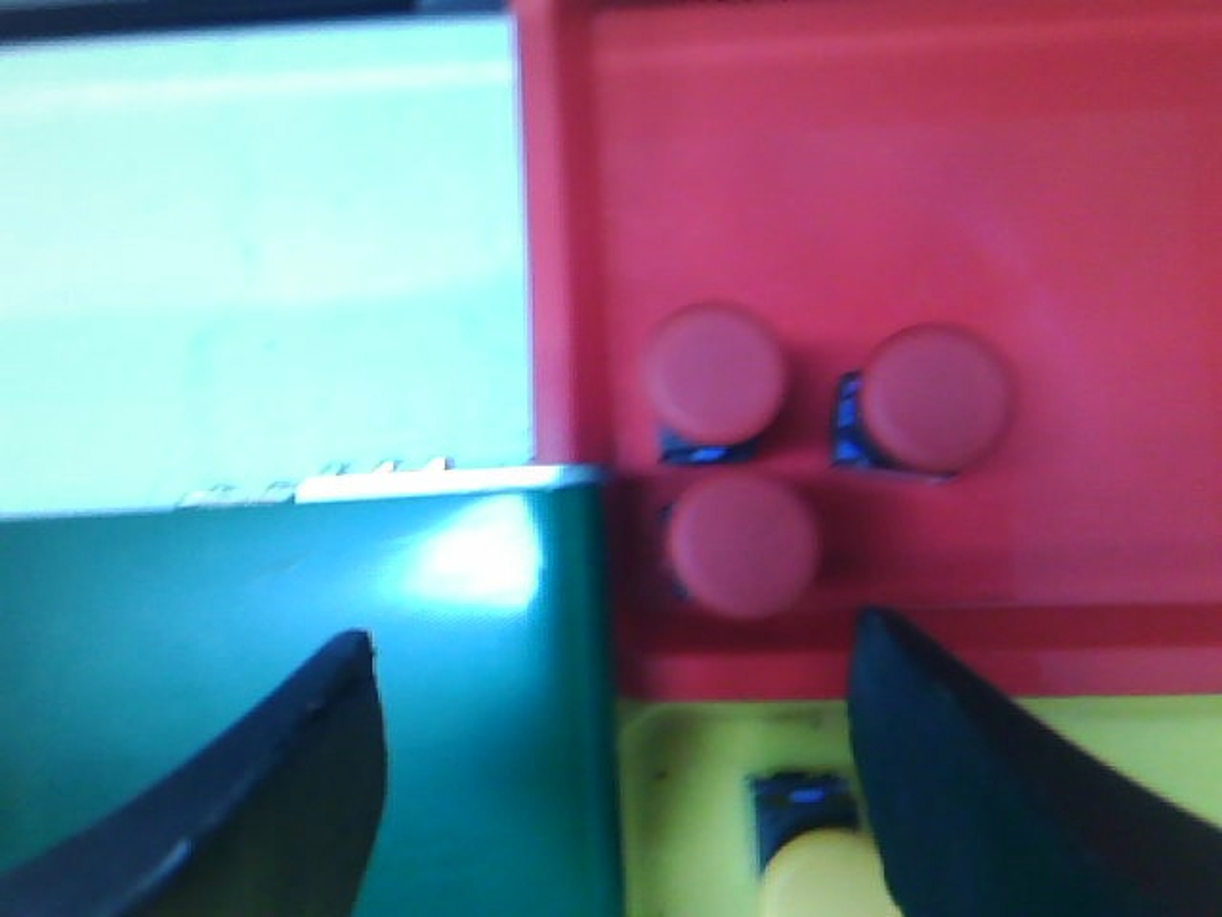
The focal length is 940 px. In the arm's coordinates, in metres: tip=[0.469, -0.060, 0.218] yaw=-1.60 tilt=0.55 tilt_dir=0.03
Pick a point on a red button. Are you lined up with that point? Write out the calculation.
Red button: at (739, 535)
Going straight down, the gripper lands at: (647, 647)
Gap right in the picture ≈ 0.024 m
Gap up in the picture ≈ 0.028 m
Picture right, in the arm's axes = (cos(yaw), sin(yaw)) = (cos(-1.60), sin(-1.60)) = (-0.029, -1.000)
Picture up, in the arm's axes = (-sin(yaw), cos(yaw)) = (1.000, -0.029)
Move = gap right × picture right + gap up × picture up = 0.024 × (-0.029, -1.000) + 0.028 × (1.000, -0.029) = (0.027, -0.025) m
Goal = tip + move = (0.469, -0.060) + (0.027, -0.025) = (0.496, -0.085) m
Length of the move = √(0.027² + (-0.025)²) = 0.037 m
Lined up (within 0.02 m)? 0.037 ≥ 0.02, so no
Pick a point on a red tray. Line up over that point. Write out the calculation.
Red tray: at (860, 170)
Going straight down, the gripper lands at: (647, 647)
Gap right in the picture ≈ 0.075 m
Gap up in the picture ≈ 0.156 m
Picture right, in the arm's axes = (cos(yaw), sin(yaw)) = (cos(-1.60), sin(-1.60)) = (-0.029, -1.000)
Picture up, in the arm's axes = (-sin(yaw), cos(yaw)) = (1.000, -0.029)
Move = gap right × picture right + gap up × picture up = 0.075 × (-0.029, -1.000) + 0.156 × (1.000, -0.029) = (0.154, -0.080) m
Goal = tip + move = (0.469, -0.060) + (0.154, -0.080) = (0.623, -0.140) m
Length of the move = √(0.154² + (-0.080)²) = 0.174 m
Lined up to begin with (within 0.02 m)? 0.174 ≥ 0.02, so no
